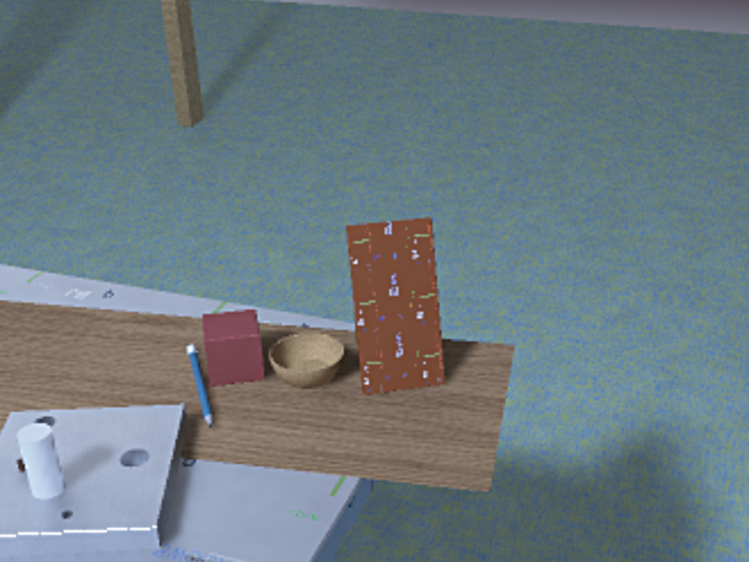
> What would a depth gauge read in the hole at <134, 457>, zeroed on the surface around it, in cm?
1.4
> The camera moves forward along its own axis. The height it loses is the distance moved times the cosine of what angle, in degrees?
63
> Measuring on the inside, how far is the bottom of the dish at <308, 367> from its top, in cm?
2.2
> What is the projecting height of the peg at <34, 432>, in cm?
5.2
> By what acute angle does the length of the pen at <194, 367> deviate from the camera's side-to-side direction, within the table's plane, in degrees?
74
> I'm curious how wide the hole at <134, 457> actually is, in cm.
2.3
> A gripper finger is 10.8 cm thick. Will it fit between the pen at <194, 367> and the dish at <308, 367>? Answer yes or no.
no
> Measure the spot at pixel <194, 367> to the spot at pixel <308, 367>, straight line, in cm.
10.4
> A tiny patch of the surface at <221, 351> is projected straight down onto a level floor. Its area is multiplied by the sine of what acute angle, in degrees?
2
